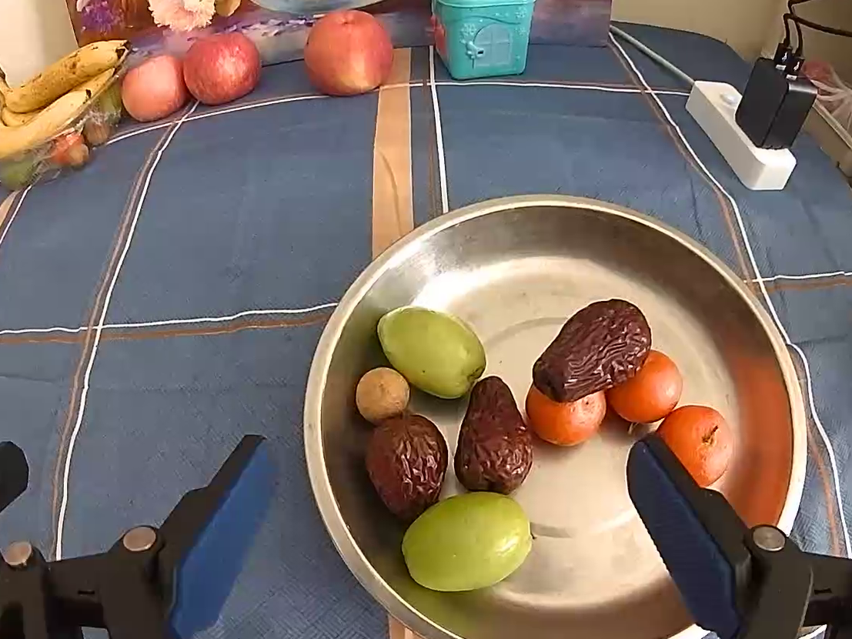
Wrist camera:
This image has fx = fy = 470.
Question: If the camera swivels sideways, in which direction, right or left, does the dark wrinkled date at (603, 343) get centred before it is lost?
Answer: right

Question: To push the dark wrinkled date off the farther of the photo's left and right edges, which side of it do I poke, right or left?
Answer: right

